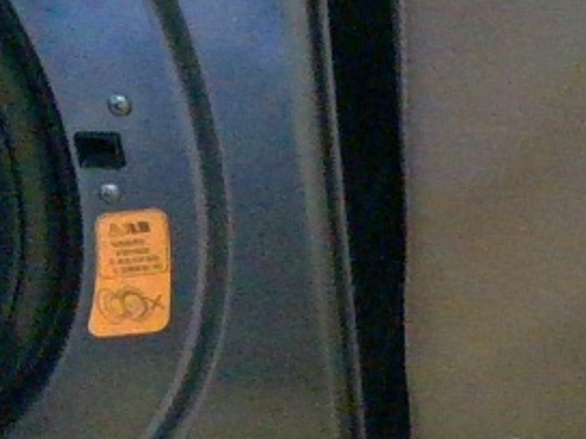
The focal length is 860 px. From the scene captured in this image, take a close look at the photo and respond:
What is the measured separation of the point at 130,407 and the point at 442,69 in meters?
0.217

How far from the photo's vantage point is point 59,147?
14.26 inches

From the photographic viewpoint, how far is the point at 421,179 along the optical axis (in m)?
0.360

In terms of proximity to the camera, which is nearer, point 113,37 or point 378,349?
point 113,37

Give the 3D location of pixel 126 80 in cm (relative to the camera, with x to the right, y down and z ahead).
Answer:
(-6.1, -5.2, 34.0)

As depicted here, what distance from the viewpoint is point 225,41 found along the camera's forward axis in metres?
0.323

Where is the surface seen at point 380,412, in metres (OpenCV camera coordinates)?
(0.044, 0.097, 0.427)

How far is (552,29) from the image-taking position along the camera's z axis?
12.41 inches

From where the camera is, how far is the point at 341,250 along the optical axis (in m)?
0.369

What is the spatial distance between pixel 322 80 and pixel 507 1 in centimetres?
7.6

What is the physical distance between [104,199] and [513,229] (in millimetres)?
171

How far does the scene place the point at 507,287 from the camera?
37.1 cm

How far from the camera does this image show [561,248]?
355 mm

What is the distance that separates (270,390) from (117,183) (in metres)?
0.115

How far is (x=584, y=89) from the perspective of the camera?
322 mm

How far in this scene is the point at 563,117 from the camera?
32.9cm

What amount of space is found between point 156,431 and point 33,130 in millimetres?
154

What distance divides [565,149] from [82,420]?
26.1 cm

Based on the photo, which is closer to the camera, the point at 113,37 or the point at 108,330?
the point at 113,37

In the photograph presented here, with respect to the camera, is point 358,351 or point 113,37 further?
point 358,351

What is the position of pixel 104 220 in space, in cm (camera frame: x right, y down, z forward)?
(-7.7, 0.1, 37.3)
